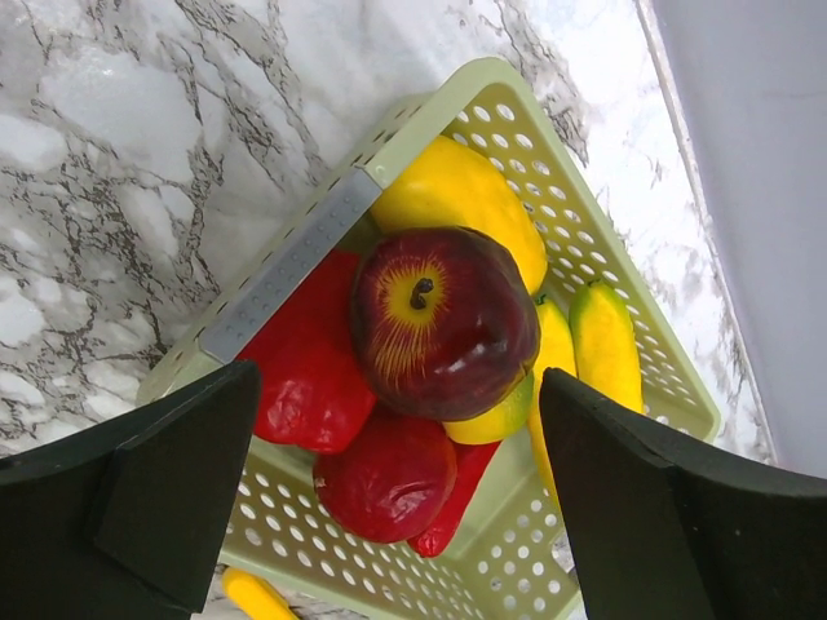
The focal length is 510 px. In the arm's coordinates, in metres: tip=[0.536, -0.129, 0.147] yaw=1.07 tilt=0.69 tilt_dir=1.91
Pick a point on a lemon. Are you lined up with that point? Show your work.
Lemon: pixel (452, 194)
Spot straight below the gripper: (360, 346)
Gap right in the image ~ 0.060 m
Gap up in the image ~ 0.041 m
Image right, in the arm's axes = (cos(yaw), sin(yaw)) = (cos(1.07), sin(1.07)) = (0.480, 0.877)
Image up, in the arm's axes = (-sin(yaw), cos(yaw)) = (-0.877, 0.480)
Move = gap right * image right + gap up * image up = 0.060 * (0.480, 0.877) + 0.041 * (-0.877, 0.480) = (-0.007, 0.072) m
New position = tip + move = (0.536, -0.129) + (-0.007, 0.072) = (0.529, -0.057) m
Distance to move = sqrt((-0.007)**2 + 0.072**2) = 0.072 m
Lined up (within 0.02 m)? 0.072 >= 0.02, so no
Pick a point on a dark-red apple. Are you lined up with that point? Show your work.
Dark-red apple: pixel (442, 323)
Spot straight below the gripper: (360, 346)
Gap right in the image ~ 0.022 m
Gap up in the image ~ 0.011 m
Image right, in the arm's axes = (cos(yaw), sin(yaw)) = (cos(1.07), sin(1.07)) = (0.480, 0.877)
Image up, in the arm's axes = (-sin(yaw), cos(yaw)) = (-0.877, 0.480)
Move = gap right * image right + gap up * image up = 0.022 * (0.480, 0.877) + 0.011 * (-0.877, 0.480) = (0.001, 0.025) m
New position = tip + move = (0.536, -0.129) + (0.001, 0.025) = (0.537, -0.104) m
Distance to move = sqrt(0.001**2 + 0.025**2) = 0.025 m
Lined up (within 0.02 m)? 0.025 >= 0.02, so no
